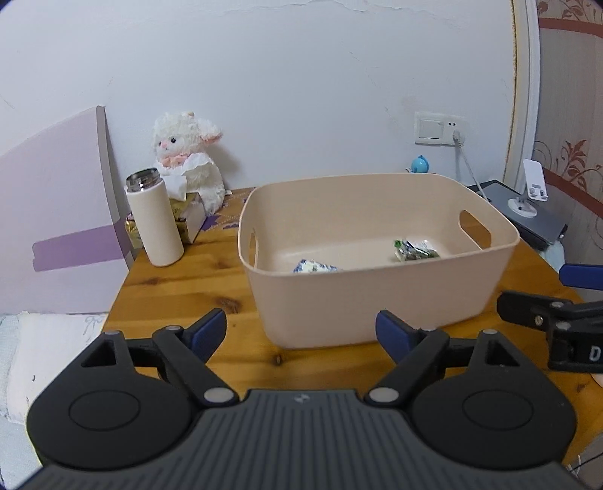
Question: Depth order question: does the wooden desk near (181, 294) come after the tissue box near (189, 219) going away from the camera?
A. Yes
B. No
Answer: B. No

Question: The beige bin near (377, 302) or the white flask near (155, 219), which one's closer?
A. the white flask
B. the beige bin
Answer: B. the beige bin

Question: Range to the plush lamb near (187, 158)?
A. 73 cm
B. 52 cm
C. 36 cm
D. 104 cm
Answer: B. 52 cm

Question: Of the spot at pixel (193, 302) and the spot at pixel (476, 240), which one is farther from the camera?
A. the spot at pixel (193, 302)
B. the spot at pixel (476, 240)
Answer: B. the spot at pixel (476, 240)

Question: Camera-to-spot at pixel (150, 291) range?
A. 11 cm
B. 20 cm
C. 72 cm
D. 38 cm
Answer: D. 38 cm

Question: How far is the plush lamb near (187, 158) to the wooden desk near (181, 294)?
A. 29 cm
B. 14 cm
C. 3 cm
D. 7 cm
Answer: A. 29 cm

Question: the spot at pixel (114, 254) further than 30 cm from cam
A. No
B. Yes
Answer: B. Yes

